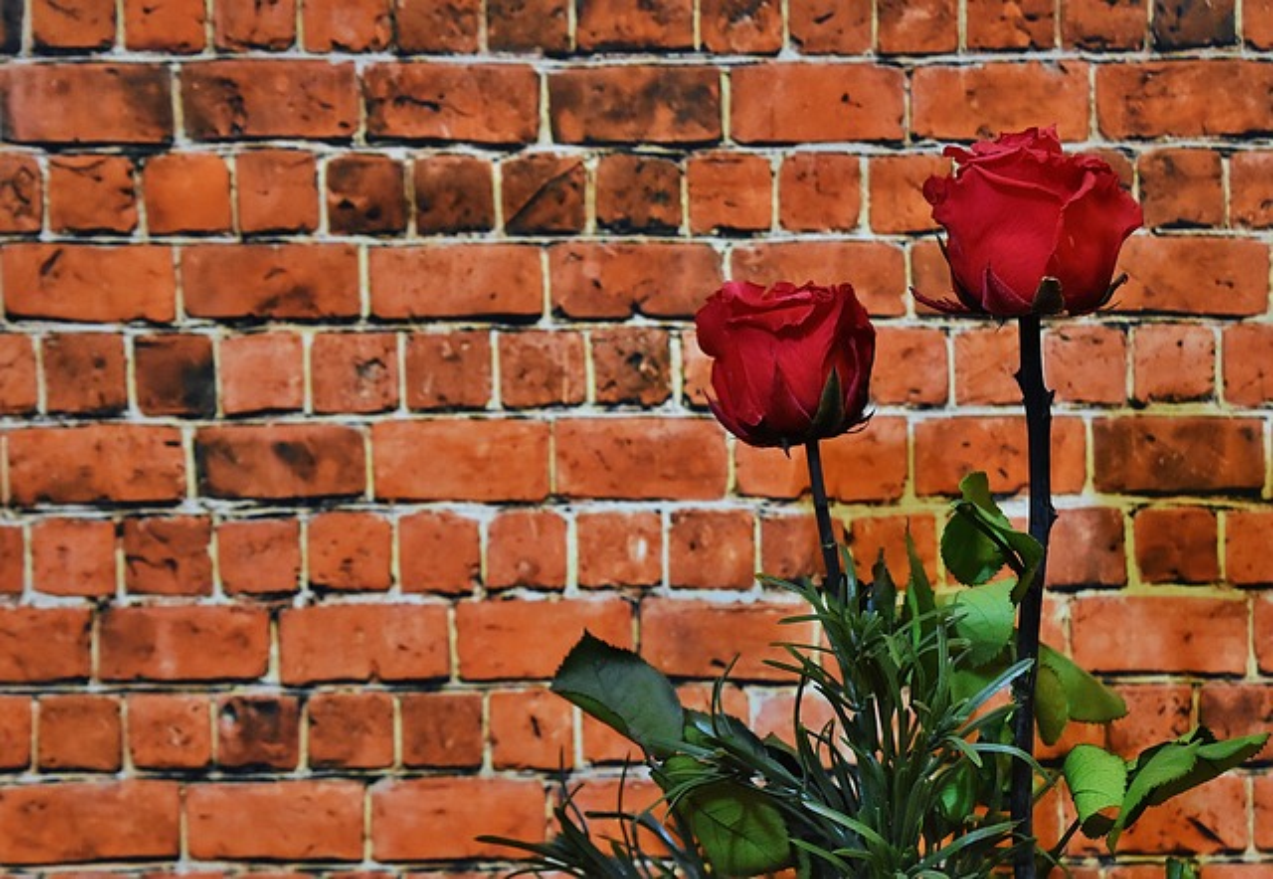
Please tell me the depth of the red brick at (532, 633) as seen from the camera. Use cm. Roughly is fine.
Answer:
It's 241 centimetres away.
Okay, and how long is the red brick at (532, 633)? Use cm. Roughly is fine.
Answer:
Around 22 centimetres, longest side.
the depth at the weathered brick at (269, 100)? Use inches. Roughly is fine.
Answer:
Estimated at 94 inches.
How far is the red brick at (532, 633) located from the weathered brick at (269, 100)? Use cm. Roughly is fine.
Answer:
That's roughly 74 centimetres.
